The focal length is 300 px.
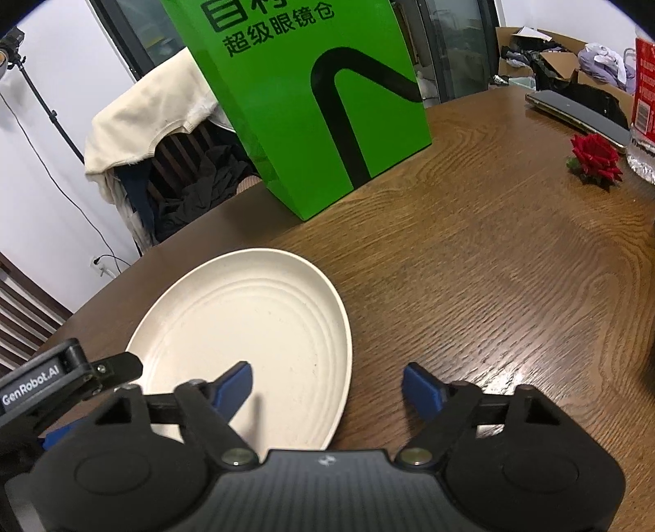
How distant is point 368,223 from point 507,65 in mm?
2216

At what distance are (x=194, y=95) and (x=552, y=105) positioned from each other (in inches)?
37.28

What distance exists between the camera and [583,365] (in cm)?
12.6

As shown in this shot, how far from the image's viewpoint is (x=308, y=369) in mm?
181

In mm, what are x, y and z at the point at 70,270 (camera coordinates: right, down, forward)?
(-1123, -108, 969)

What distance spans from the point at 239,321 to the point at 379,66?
24.9 centimetres

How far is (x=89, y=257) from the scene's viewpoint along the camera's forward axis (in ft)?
3.695

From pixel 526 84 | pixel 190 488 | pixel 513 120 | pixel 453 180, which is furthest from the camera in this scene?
pixel 526 84

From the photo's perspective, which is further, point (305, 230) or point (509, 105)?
point (509, 105)

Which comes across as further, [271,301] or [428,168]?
[428,168]

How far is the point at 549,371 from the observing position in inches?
5.24

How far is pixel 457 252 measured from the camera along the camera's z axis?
200 mm

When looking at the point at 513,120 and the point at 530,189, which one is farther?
the point at 513,120

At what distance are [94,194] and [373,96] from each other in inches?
57.62

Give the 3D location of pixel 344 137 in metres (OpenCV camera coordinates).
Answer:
(0.014, -0.138, 0.242)

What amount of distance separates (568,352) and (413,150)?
0.790 feet

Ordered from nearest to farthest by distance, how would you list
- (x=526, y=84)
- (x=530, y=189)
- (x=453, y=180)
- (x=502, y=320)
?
(x=502, y=320) < (x=530, y=189) < (x=453, y=180) < (x=526, y=84)

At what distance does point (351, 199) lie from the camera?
272mm

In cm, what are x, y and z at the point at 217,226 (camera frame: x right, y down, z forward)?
(-12.7, -7.9, 32.6)

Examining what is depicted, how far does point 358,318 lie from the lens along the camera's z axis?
197 mm

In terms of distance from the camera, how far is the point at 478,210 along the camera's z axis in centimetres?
21.5

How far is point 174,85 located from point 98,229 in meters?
0.866

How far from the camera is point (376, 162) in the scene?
10.70 inches
